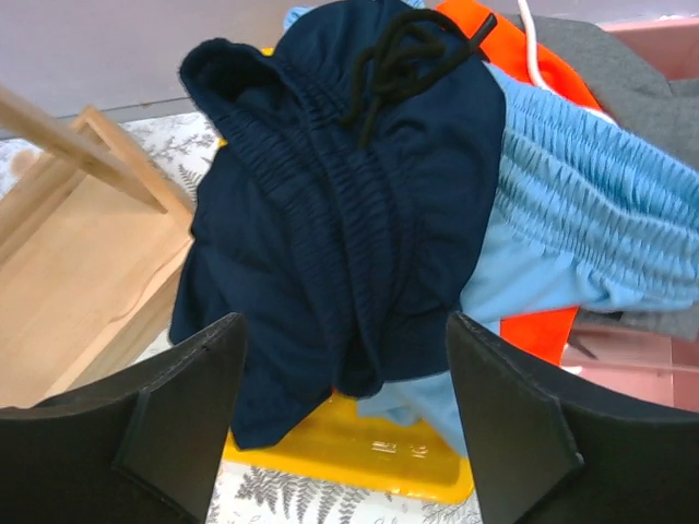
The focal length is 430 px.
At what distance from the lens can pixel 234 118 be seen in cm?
27.1

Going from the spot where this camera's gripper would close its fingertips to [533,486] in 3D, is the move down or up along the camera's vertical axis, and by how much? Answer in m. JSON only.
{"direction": "down", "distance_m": 0.022}

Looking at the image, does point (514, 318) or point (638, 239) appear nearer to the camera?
point (638, 239)

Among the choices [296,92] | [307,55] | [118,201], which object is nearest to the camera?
[296,92]

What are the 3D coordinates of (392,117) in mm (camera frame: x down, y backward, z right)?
(-83, -239, 24)

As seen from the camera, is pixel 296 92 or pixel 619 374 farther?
pixel 619 374

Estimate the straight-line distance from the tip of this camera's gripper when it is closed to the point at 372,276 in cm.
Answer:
9.2

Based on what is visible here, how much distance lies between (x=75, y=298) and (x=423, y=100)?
1.435 feet

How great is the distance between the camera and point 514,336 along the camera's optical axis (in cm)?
25.9

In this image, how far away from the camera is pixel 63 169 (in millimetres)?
489

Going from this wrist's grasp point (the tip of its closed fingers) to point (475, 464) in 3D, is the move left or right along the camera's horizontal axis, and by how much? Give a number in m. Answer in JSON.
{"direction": "right", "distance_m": 0.036}

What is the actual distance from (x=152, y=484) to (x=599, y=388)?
89 mm

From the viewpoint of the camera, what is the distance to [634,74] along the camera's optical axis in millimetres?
287

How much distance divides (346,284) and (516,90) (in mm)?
154

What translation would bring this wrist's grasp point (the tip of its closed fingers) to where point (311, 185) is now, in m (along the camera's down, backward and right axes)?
(-0.066, -0.094, -0.020)

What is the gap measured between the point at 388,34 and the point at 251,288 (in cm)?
17.9

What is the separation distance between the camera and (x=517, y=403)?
88 millimetres

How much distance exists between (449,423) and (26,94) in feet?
2.045

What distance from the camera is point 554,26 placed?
31.3cm

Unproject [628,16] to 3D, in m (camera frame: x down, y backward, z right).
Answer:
(-0.223, -0.378, 0.248)

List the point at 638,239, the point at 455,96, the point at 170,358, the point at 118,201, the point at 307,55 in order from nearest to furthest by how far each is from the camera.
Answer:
the point at 170,358 → the point at 638,239 → the point at 455,96 → the point at 307,55 → the point at 118,201

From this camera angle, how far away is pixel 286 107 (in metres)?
0.282

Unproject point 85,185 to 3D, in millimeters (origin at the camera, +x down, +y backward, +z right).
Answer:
(-98, -507, -315)

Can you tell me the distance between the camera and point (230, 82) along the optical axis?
30.2cm

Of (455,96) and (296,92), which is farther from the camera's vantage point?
(296,92)

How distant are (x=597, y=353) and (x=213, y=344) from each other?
0.319m

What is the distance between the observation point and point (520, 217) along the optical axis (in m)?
0.241
